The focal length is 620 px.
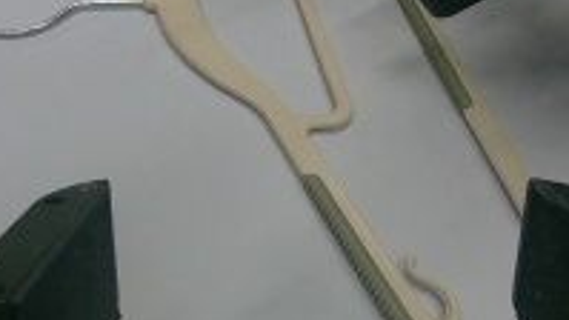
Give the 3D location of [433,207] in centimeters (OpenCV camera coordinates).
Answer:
(5.3, 1.7, 22.4)

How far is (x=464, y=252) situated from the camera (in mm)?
213

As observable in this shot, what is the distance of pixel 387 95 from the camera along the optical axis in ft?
0.847

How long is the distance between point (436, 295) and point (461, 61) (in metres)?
0.120

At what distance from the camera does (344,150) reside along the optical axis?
9.24 inches

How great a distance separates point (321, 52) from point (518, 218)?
10.4 cm

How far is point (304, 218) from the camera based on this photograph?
21.2 cm

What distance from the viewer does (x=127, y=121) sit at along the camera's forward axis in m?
0.227

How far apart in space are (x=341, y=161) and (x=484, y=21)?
4.87 inches

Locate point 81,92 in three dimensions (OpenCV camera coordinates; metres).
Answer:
(-0.077, -0.025, 0.233)

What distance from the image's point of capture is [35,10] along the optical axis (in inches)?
10.17

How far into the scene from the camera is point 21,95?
227mm

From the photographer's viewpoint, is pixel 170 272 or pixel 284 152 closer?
pixel 170 272

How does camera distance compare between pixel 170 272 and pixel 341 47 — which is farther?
pixel 341 47

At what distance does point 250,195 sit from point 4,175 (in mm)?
82

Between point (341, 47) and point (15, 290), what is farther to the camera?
point (341, 47)

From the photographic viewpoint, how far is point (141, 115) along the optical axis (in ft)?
0.754
